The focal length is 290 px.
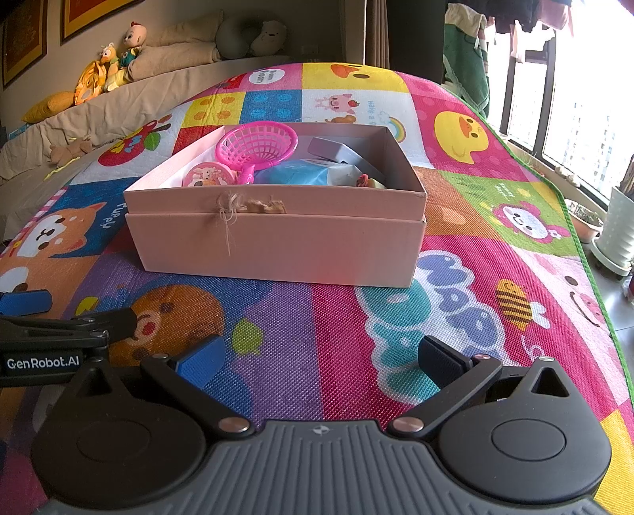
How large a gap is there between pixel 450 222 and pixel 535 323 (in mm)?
136

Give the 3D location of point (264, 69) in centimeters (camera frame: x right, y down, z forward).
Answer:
(-12.1, -42.4, 52.2)

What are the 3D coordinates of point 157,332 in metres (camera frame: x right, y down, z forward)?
(-0.102, 0.041, 0.160)

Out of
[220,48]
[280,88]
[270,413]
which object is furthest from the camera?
[220,48]

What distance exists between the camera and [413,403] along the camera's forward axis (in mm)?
128

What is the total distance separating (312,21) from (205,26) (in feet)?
1.604

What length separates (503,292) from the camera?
188mm

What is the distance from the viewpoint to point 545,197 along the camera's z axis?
38.5cm

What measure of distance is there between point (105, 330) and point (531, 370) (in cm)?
18.5

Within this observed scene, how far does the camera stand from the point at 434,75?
0.914 m

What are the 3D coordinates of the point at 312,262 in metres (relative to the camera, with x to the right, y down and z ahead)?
(-0.005, -0.003, 0.184)

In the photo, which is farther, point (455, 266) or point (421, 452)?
point (455, 266)

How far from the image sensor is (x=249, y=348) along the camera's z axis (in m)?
0.156

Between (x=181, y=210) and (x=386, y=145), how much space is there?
0.216 m

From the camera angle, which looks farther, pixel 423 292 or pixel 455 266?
pixel 455 266

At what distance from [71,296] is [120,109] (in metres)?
1.374

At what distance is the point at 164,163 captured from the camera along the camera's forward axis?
21.2 centimetres

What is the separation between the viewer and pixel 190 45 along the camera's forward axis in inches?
37.13

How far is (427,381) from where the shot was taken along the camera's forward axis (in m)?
0.137

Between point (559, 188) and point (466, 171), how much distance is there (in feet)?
6.911

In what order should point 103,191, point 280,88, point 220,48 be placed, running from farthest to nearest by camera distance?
point 220,48, point 280,88, point 103,191

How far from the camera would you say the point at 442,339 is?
159 mm
